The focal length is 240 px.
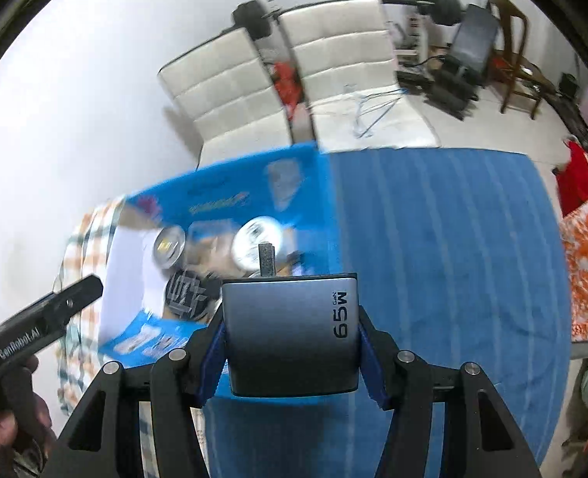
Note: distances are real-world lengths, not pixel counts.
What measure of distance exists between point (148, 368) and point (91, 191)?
84.5 centimetres

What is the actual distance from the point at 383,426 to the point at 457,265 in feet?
0.74

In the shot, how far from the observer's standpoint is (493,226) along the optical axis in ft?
0.83

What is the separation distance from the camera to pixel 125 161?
72.7 centimetres

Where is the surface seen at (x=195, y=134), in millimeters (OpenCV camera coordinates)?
(-537, -575, 1143)

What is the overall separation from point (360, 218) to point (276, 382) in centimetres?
26.6

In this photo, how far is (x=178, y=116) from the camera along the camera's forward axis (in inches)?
39.34

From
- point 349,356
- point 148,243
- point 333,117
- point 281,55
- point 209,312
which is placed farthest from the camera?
point 281,55

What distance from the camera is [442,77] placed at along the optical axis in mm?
1010

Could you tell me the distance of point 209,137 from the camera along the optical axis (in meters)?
0.96

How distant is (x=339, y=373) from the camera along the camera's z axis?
0.280 ft

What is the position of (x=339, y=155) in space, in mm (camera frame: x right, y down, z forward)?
(73, -133, 361)

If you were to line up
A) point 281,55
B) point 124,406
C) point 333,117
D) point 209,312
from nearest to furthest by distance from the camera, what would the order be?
point 124,406 → point 209,312 → point 333,117 → point 281,55

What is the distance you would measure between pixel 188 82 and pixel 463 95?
4.941 feet

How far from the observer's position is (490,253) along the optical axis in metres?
0.25

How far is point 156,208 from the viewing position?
33.1cm

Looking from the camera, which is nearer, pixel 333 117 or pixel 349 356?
pixel 349 356

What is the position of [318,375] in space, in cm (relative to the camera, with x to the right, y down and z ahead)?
(1.0, 5.5, 8.5)

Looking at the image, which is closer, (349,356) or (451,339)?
(349,356)

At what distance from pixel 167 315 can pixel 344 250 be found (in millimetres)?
296

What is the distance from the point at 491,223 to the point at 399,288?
7.00 inches

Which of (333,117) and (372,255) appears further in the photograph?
(333,117)

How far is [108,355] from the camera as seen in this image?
227 mm
